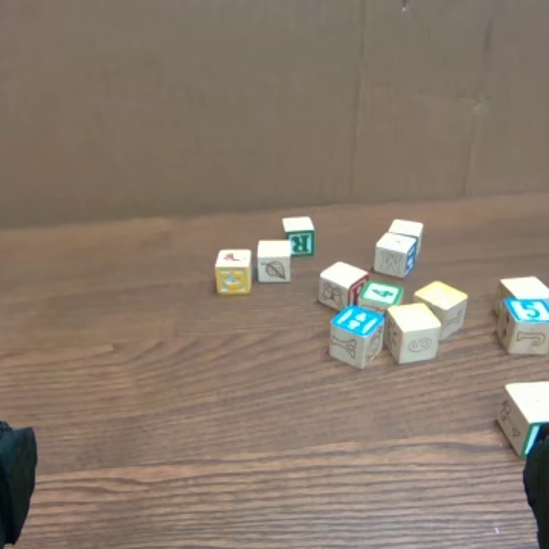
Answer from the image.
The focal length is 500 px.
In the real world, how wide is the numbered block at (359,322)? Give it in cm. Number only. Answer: 4.0
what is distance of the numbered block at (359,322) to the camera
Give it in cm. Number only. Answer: 35.9
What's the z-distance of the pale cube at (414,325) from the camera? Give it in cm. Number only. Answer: 35.5
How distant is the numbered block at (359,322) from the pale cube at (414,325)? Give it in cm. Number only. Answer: 3.9
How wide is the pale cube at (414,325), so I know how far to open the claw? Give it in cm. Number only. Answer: 3.6
